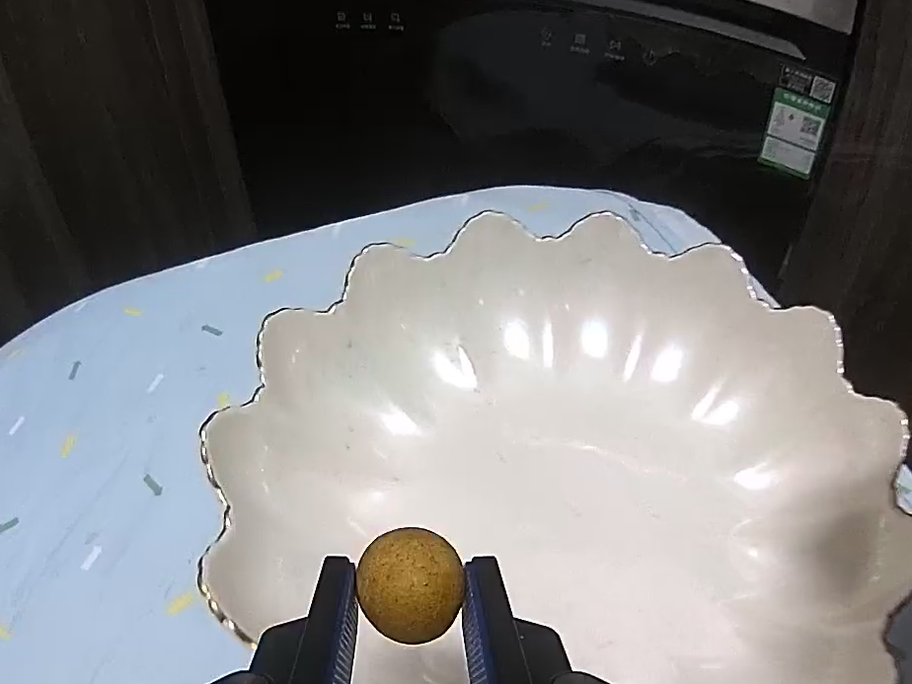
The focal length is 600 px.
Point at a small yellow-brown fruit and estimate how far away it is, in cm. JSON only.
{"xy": [407, 575], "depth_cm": 10.6}
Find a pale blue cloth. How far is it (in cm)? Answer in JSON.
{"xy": [61, 513], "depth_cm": 27.1}
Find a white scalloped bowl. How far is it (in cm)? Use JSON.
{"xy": [670, 468], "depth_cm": 26.0}
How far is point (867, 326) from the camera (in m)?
0.397
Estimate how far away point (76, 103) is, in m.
0.463
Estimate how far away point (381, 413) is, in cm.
28.3
